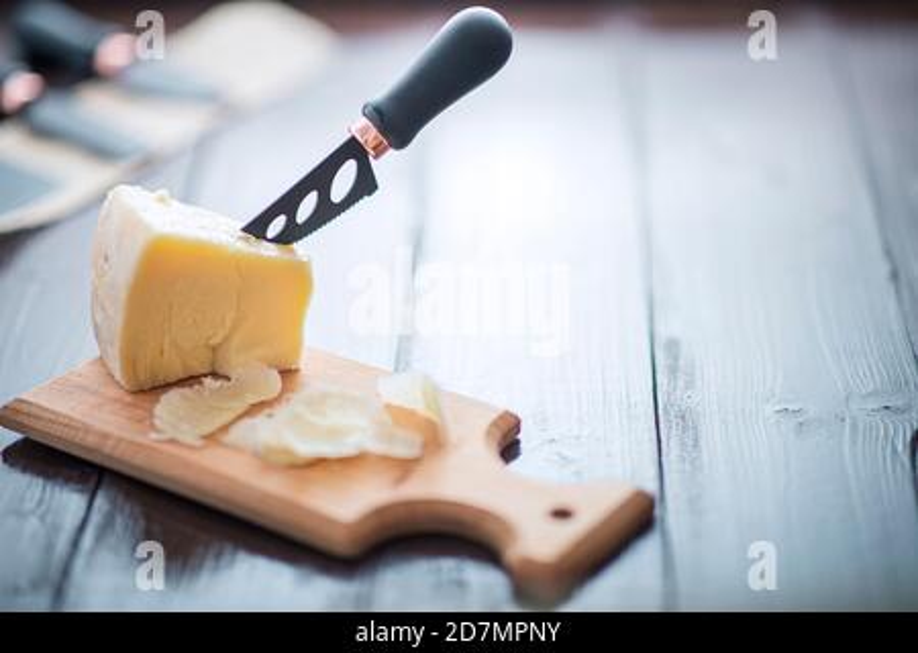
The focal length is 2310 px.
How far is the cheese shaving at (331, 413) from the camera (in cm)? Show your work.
Edge pixels: (224, 435), (440, 421)
Real size across the line of sight: about 10.9 cm
Size in pixels = sqrt((440 - 224)^2 + (435 - 421)^2) = 216 px
Depth = focal length * real size / size in pixels = 2310 * 10.9 / 216 = 116.6 cm
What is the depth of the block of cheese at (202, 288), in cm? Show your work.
Edge pixels: (91, 288), (313, 288)
Real size across the line of sight: about 11.5 cm
Size in pixels = 313 - 91 = 222 px
Depth = focal length * real size / size in pixels = 2310 * 11.5 / 222 = 119.7 cm
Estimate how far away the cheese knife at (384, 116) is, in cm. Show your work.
Edge pixels: (276, 243), (503, 17)
Real size across the line of sight: about 16.5 cm
Size in pixels = sqrt((503 - 276)^2 + (243 - 17)^2) = 320 px
Depth = focal length * real size / size in pixels = 2310 * 16.5 / 320 = 119.1 cm
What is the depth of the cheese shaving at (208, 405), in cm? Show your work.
Edge pixels: (154, 427), (282, 385)
Real size across the line of sight: about 6.9 cm
Size in pixels = sqrt((282 - 154)^2 + (427 - 385)^2) = 135 px
Depth = focal length * real size / size in pixels = 2310 * 6.9 / 135 = 118.1 cm
